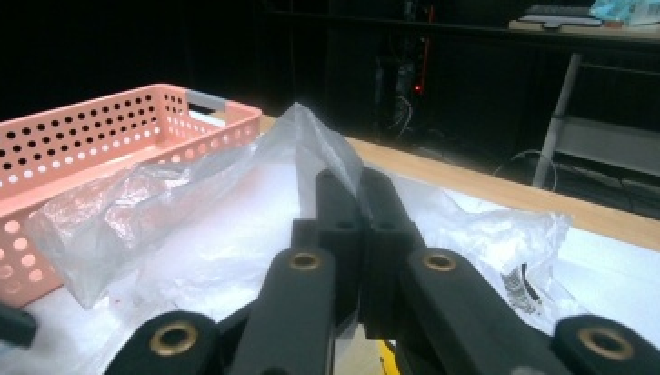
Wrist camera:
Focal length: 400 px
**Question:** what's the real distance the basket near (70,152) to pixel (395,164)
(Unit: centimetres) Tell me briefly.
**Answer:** distance from the basket near (70,152) to pixel (395,164) is roughly 40.7 centimetres

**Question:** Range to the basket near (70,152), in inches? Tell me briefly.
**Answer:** In camera coordinates, the basket near (70,152) has a depth of 18.3 inches.

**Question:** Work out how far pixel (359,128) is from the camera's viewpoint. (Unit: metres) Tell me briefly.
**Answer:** The z-distance from the camera to pixel (359,128) is 1.749 metres.

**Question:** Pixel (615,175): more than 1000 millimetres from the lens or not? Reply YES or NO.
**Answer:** YES

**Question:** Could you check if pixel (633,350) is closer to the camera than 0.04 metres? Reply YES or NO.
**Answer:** NO

